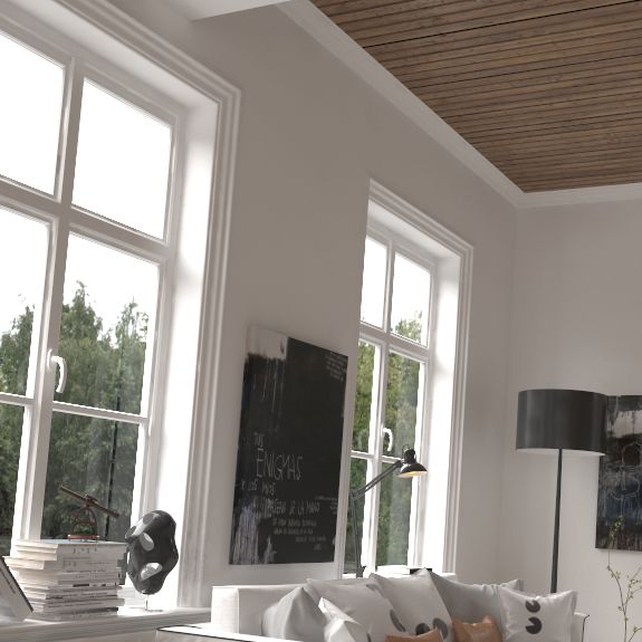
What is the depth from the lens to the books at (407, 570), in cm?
508.2
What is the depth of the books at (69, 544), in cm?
308.9
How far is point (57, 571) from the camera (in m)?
3.095
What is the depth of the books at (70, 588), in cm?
309.9
